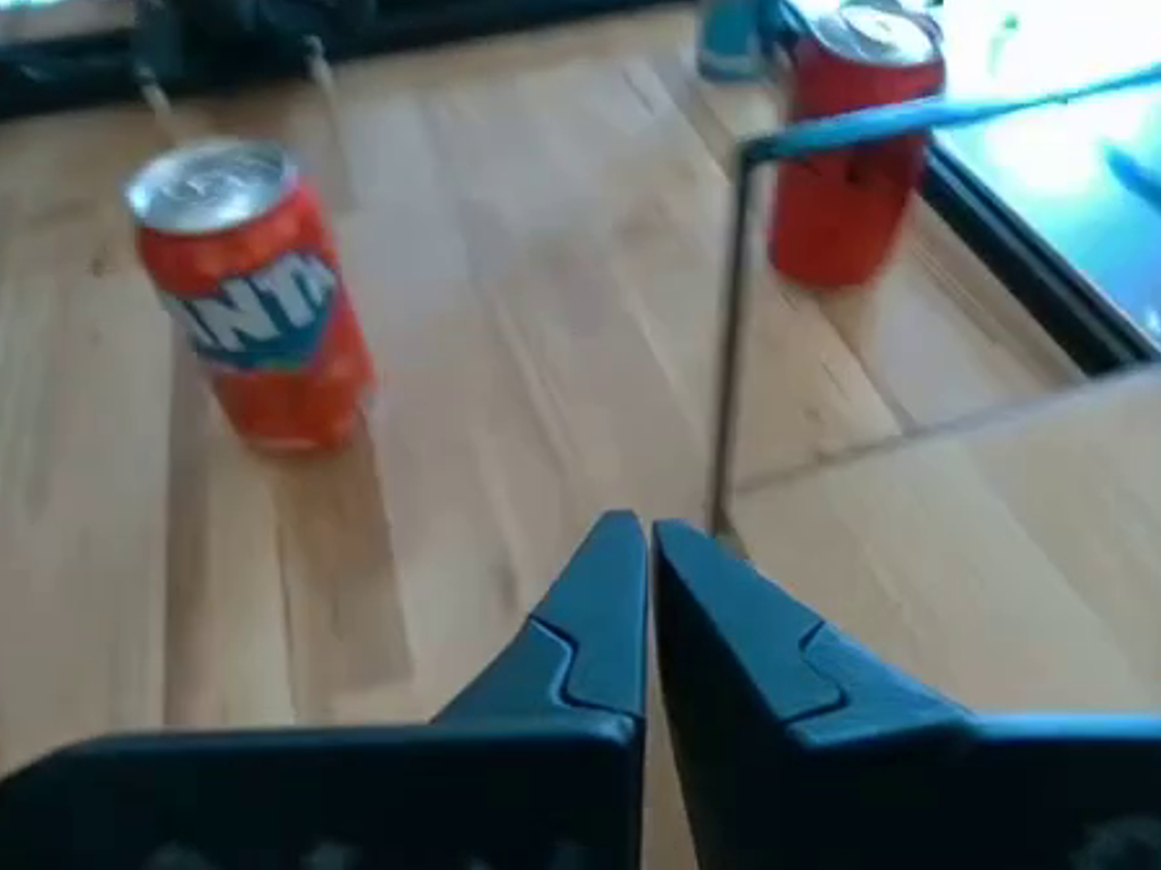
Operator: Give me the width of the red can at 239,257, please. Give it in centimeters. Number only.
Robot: 5.8
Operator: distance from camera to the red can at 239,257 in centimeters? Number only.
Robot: 27.7
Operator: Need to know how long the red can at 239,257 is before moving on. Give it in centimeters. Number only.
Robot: 12.4
